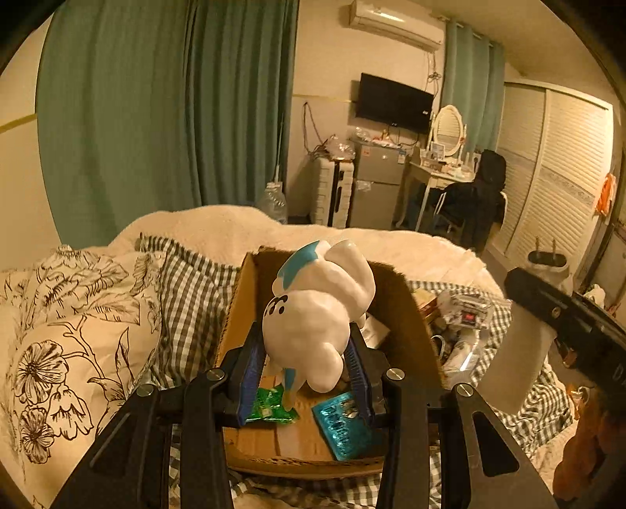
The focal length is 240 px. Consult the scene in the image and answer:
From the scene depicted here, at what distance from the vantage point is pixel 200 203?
2094 mm

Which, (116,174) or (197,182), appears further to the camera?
(197,182)

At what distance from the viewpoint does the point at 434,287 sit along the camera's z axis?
50.0 centimetres

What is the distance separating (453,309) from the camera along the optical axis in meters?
0.367

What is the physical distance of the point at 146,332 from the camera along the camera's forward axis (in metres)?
0.266

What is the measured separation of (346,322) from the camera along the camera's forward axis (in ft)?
0.312

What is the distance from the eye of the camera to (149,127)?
3.678 feet

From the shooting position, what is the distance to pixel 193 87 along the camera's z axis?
146.9 centimetres

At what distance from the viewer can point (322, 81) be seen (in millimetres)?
1569

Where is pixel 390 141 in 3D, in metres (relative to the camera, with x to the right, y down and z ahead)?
(0.775, -1.126, 1.831)

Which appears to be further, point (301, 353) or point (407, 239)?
point (407, 239)

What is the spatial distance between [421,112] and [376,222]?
115.8cm

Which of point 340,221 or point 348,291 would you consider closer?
point 348,291

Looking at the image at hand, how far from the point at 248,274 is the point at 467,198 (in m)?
1.651

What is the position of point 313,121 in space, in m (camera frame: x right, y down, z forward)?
(0.090, -1.247, 1.780)

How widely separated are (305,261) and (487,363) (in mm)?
478

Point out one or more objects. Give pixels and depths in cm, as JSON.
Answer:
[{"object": "open cardboard box", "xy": [395, 309], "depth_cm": 33.2}, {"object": "teal packet", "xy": [344, 427], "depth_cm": 27.0}, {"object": "white figurine", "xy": [317, 313], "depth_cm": 9.0}, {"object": "bed", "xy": [188, 298], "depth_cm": 37.9}, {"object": "green packet", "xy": [270, 407], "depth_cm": 26.6}]

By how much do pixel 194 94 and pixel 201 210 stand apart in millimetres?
1781
